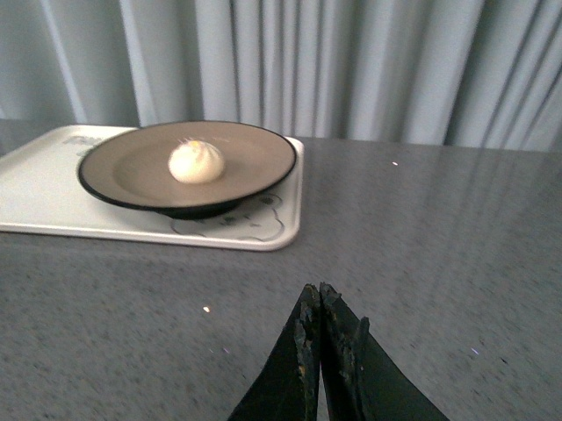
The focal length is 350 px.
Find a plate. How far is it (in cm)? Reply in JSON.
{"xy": [124, 171], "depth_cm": 38.4}
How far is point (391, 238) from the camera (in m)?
0.35
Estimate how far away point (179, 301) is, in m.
0.27
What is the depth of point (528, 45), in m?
0.48
